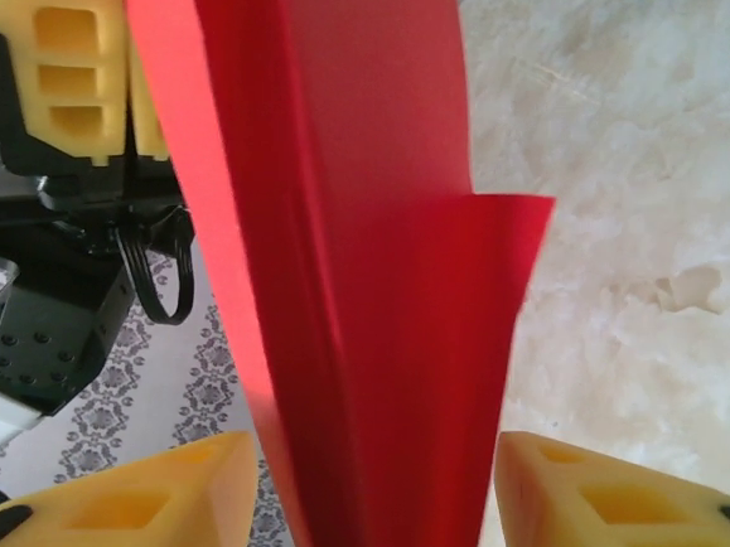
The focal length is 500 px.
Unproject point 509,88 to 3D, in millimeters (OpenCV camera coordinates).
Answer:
(152, -193, 511)

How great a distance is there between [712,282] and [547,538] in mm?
244

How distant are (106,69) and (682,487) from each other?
0.357ft

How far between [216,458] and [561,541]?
2.02 inches

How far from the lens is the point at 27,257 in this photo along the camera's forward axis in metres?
0.219

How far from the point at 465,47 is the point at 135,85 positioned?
0.657 meters

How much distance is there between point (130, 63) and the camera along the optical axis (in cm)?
8.5

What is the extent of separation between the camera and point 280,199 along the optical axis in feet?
0.210

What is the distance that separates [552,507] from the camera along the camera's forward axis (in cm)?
6.5

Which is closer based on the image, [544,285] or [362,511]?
[362,511]

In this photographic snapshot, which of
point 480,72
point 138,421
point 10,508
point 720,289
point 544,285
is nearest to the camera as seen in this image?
point 10,508

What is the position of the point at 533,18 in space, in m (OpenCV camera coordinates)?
(0.175, -0.264, 0.502)

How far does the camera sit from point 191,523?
0.064m

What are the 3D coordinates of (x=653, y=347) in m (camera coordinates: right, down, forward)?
(0.163, 0.042, 0.275)

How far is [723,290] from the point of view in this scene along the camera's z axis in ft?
0.808

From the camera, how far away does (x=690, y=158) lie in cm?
28.4

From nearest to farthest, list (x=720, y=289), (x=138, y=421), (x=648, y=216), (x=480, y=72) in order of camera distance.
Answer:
(x=720, y=289), (x=648, y=216), (x=480, y=72), (x=138, y=421)

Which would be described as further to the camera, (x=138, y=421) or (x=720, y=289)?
(x=138, y=421)

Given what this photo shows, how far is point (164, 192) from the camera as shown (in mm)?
127

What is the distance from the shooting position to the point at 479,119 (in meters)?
0.559

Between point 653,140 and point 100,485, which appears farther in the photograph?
point 653,140

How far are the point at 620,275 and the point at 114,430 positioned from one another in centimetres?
68.2

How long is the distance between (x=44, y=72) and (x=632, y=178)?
33.3cm
